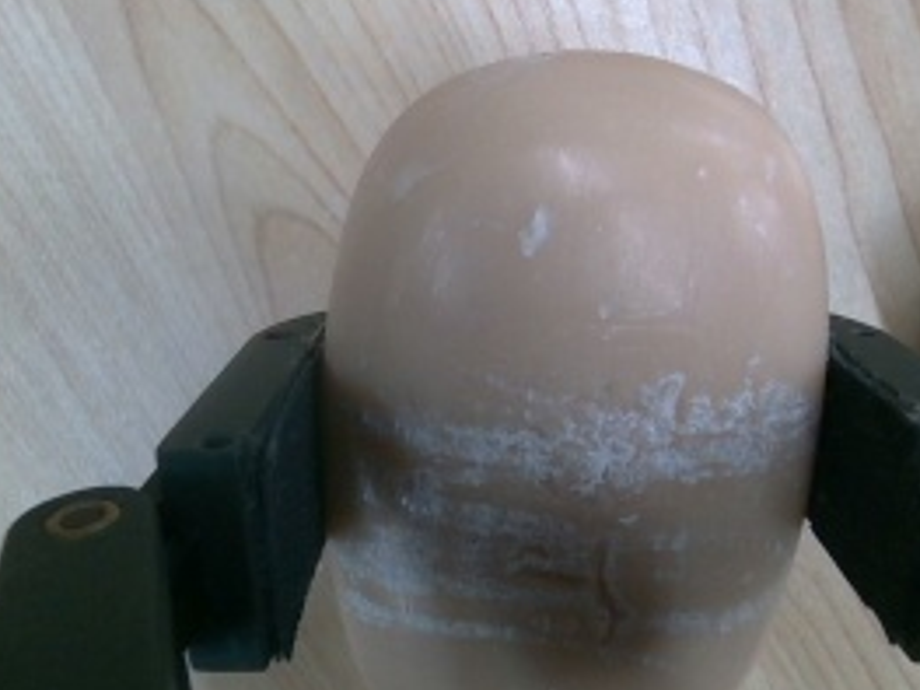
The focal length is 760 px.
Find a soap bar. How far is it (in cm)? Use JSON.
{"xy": [568, 394], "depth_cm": 7.0}
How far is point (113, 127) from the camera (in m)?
0.119
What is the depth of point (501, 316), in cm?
7.0
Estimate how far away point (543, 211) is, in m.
0.069
